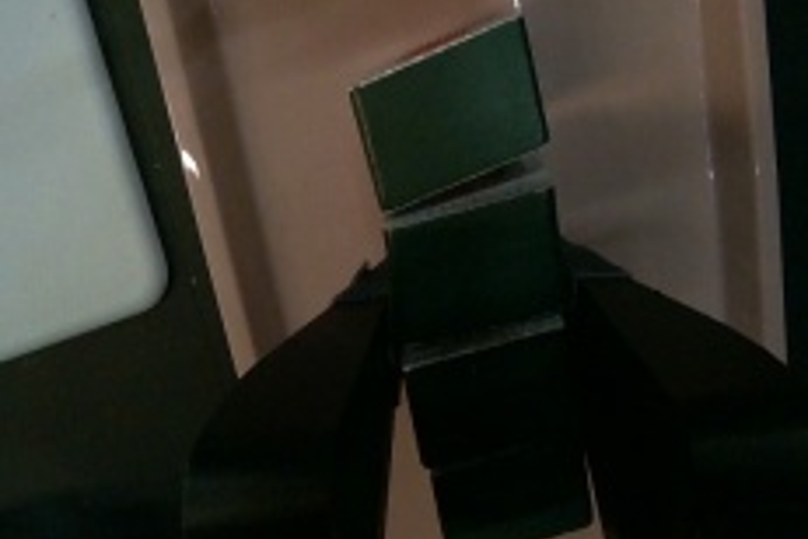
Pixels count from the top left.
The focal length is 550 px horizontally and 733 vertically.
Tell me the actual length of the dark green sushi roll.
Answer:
~0.034 m
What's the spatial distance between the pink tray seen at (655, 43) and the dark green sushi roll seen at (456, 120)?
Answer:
~0.072 m
